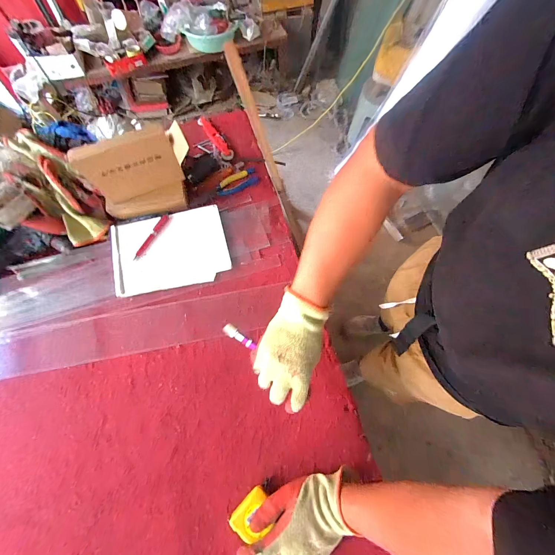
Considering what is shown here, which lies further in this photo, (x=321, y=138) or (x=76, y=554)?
(x=321, y=138)

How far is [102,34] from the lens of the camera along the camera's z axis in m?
1.671

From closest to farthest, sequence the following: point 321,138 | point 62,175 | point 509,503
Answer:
point 509,503, point 62,175, point 321,138

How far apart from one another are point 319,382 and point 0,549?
2.141ft

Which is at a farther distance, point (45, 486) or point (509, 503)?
point (45, 486)

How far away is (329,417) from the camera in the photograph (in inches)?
20.57

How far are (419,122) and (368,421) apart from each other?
1384 mm

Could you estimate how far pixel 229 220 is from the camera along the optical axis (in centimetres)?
67.0

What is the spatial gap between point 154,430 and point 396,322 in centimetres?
58.5

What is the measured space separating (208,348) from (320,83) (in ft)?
7.461

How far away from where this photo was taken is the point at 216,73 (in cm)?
197.3

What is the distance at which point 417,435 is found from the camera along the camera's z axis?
4.064 ft

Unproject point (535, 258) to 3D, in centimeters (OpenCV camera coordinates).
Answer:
(22.6, -1.6, 23.2)

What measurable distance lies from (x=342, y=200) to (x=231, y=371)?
414 mm

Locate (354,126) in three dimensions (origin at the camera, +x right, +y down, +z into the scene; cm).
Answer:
(50.9, -100.4, 176.4)

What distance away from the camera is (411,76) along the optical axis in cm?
144.3

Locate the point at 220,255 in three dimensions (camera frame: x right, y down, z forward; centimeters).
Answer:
(-13.4, -5.2, 62.9)

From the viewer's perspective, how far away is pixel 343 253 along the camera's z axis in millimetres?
370

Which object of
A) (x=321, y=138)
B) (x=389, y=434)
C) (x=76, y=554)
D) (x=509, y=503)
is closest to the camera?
(x=509, y=503)

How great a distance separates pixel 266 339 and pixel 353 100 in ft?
6.913

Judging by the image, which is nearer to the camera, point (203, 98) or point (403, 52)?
point (403, 52)

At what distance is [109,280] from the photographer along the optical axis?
0.619m

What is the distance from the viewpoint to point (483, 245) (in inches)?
11.49
